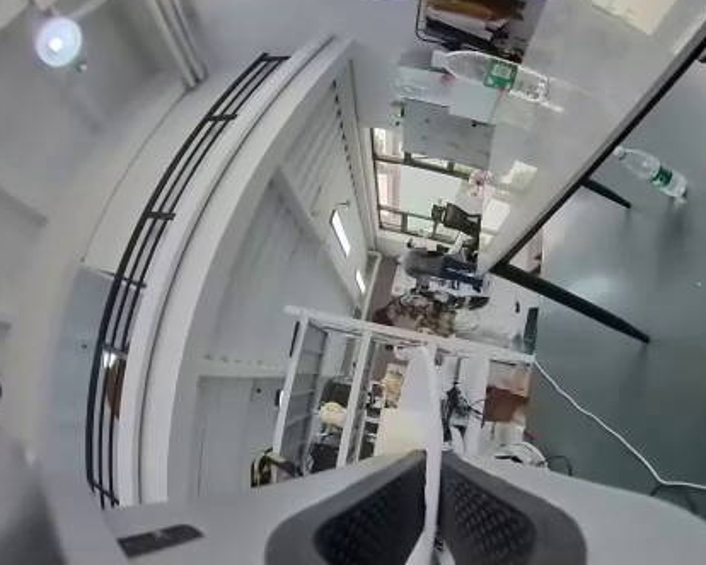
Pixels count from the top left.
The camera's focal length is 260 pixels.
estimated 3D distance, pixel (x=473, y=89) to pixel (x=493, y=239) (centimetres): 289
viewer distance to pixel (x=493, y=239) (centimetres): 58
pixel (x=473, y=89) depth (from camera) (centimetres): 239
pixel (x=573, y=265) depth estimate (centimetres): 115
depth of pixel (x=515, y=500) (centimetres): 5
pixel (x=270, y=451) camera distance (centimetres): 149
